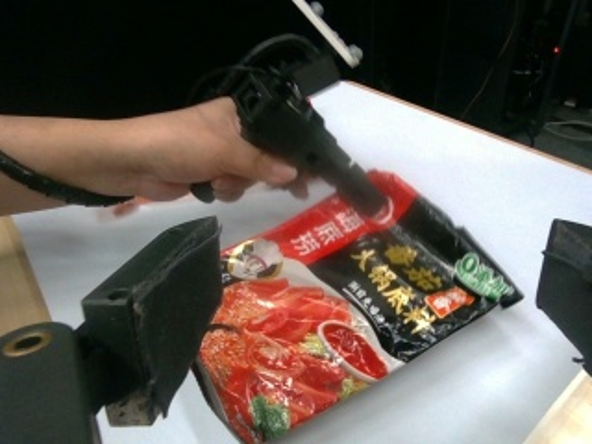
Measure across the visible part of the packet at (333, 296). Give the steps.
Physical size ≈ 19.9 cm
Edges: (199, 374), (456, 227)
Apparent size = √((456 − 199)² + (374 − 227)²) = 296 px
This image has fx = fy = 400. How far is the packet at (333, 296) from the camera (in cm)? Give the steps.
Distance from the camera = focal length × physical size ÷ apparent size = 400 × 19.9 ÷ 296 = 26.9 cm
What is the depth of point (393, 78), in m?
1.680
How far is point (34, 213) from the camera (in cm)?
41.0
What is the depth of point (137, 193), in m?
0.308
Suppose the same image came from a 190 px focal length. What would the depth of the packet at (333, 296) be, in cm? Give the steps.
Distance from the camera = focal length × physical size ÷ apparent size = 190 × 19.9 ÷ 296 = 12.8 cm
